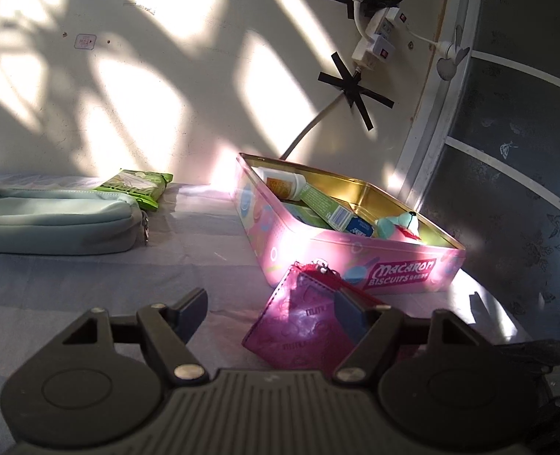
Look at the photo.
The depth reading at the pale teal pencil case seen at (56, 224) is 7.0 inches.
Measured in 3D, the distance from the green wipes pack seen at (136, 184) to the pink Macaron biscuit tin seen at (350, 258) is 11.0 inches.
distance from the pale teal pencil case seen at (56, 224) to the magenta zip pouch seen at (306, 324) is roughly 8.5 inches
